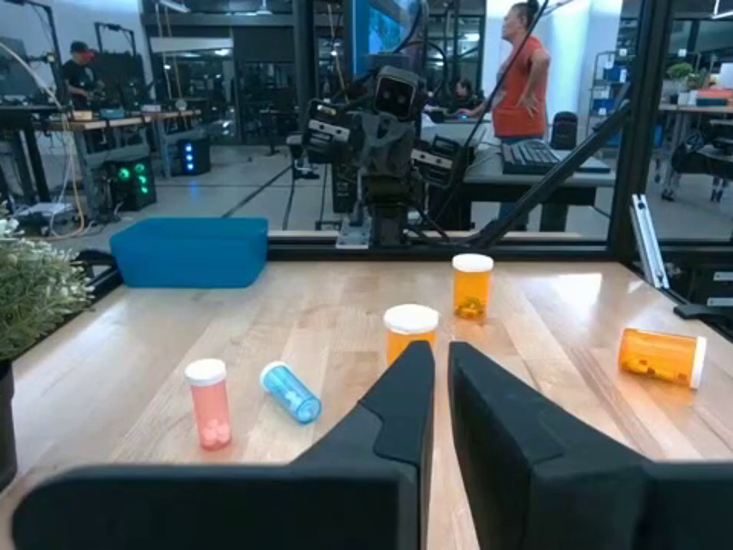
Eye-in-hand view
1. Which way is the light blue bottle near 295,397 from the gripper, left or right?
In this image, the light blue bottle near 295,397 sits on the gripper's left.
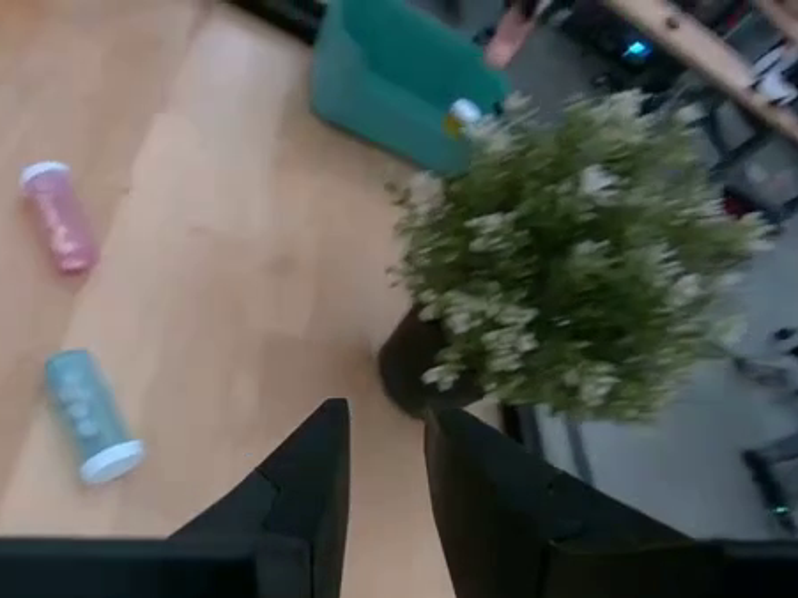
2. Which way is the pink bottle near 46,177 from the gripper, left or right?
In this image, the pink bottle near 46,177 sits on the gripper's left.
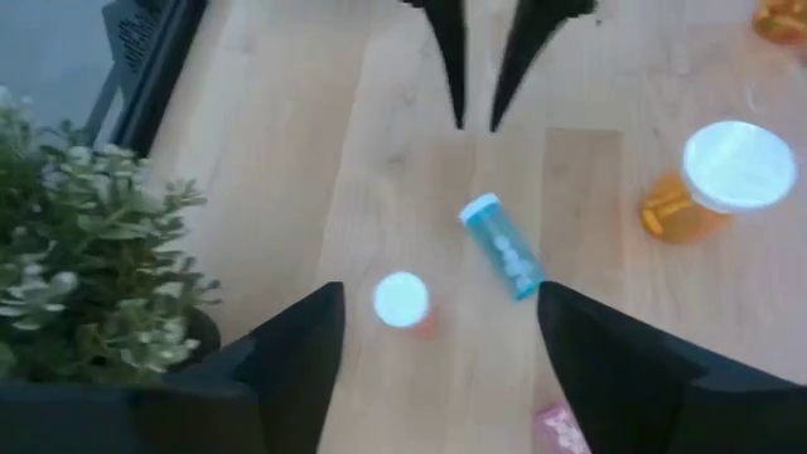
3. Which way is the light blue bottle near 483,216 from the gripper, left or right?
In this image, the light blue bottle near 483,216 sits on the gripper's right.
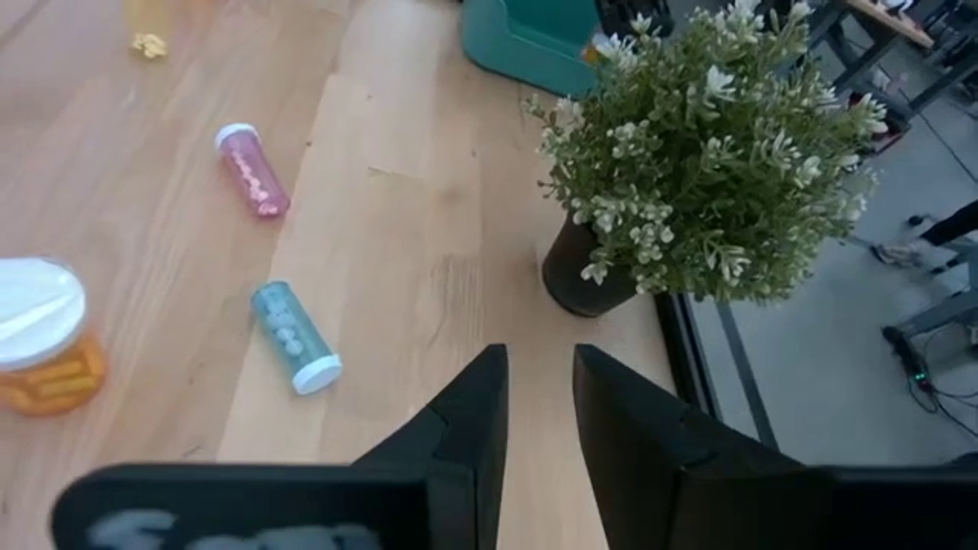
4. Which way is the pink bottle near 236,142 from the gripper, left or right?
In this image, the pink bottle near 236,142 sits on the gripper's left.
